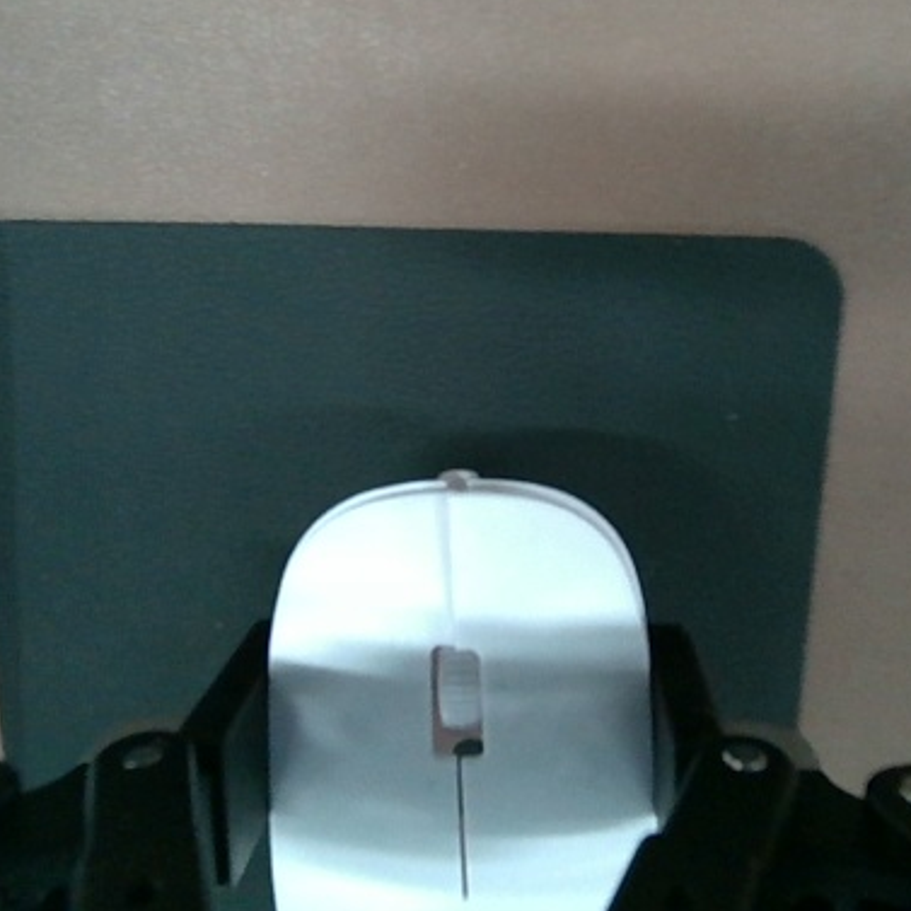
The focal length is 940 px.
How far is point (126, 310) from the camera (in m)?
0.169
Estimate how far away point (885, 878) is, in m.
0.101
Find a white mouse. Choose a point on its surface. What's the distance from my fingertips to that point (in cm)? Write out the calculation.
Where the fingertips would meet: pixel (468, 700), depth ≈ 16.4 cm
White mouse: pixel (457, 660), depth ≈ 12.9 cm
Ahead = object depth − fingertip depth = 12.9 − 16.4 = -3.5 cm
Right of the fingertips ≈ 0.1 cm
Down from the fingertips ≈ -1.9 cm
Distance = √(ahead² + right² + down²) = √((-3.5)² + 0.1² + (-1.9)²) = 4.0 cm
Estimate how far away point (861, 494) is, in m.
0.174
